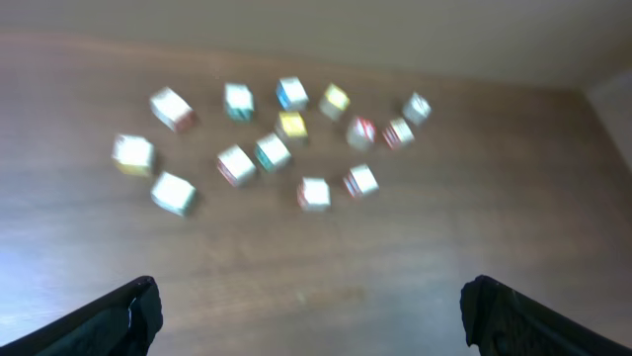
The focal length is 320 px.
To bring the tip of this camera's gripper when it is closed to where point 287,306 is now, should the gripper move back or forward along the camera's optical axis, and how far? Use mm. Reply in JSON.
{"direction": "forward", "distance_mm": 279}

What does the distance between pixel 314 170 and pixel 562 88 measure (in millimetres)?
743

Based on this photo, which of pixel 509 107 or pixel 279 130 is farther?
pixel 509 107

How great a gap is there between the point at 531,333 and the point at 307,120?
44.8 cm

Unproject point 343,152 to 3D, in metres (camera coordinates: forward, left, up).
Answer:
(0.493, -0.041, 0.040)

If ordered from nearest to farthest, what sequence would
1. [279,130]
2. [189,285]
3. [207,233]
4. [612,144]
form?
[189,285], [207,233], [279,130], [612,144]

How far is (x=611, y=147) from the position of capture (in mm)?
764

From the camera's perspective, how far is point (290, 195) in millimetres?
434

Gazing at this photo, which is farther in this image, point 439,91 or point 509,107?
point 509,107

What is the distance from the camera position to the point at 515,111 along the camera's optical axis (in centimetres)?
69.5

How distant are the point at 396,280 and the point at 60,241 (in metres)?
0.39

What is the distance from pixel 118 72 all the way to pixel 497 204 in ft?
2.05

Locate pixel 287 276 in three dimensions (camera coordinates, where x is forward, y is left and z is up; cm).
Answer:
(38.9, 3.5, -11.8)

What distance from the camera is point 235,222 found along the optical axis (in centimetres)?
39.5

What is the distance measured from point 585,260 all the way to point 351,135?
1.600ft

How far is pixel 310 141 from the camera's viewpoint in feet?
1.58

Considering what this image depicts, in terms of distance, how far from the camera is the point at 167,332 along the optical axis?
0.33 metres

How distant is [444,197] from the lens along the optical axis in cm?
52.3

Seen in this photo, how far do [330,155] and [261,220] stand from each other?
146mm

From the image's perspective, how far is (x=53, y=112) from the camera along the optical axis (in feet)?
1.24

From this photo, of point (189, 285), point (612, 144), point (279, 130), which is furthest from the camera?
point (612, 144)

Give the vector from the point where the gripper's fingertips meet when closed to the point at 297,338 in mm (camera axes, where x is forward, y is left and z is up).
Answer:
(268, 20, -148)

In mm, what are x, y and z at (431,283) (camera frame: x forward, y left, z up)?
(449, -161, -147)

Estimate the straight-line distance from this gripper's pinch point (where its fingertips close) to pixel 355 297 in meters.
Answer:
0.34

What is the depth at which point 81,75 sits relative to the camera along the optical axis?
40.8 cm

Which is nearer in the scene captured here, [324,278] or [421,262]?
[324,278]

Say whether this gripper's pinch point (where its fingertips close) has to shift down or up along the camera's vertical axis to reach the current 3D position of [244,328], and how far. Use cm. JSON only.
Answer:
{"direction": "down", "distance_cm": 13.1}
